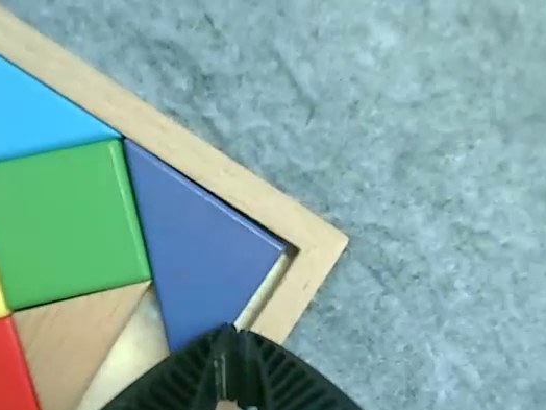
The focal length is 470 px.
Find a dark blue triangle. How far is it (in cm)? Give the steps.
Pixel: (198, 251)
Edge pixels: (146, 246), (252, 222)
Span in the image = √((252 - 146)² + (246 - 222)²) = 109 px
True span ≈ 2.7 cm
Depth = focal length × true span / span in the image = 470 × 2.7 / 109 = 11.6 cm
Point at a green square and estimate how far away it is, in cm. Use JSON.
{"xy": [57, 224], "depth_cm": 11.7}
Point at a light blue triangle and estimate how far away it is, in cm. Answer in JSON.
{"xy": [10, 103], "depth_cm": 11.4}
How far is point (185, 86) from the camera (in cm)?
12.2
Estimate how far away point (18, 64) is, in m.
0.113
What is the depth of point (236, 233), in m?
0.119
